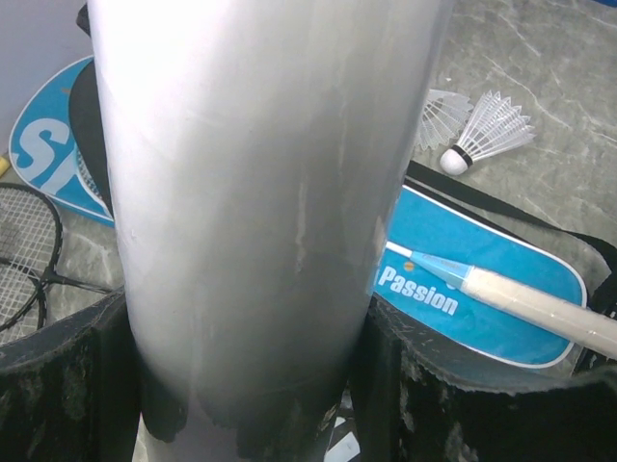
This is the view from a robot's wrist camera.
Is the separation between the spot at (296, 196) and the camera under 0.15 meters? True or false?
True
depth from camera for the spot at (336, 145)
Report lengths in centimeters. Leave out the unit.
6.4
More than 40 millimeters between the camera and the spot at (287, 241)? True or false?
True
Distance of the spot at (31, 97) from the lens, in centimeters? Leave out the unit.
55.9
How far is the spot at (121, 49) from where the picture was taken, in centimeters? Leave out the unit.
5.9
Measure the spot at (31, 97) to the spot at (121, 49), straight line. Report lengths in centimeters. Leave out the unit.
64.4
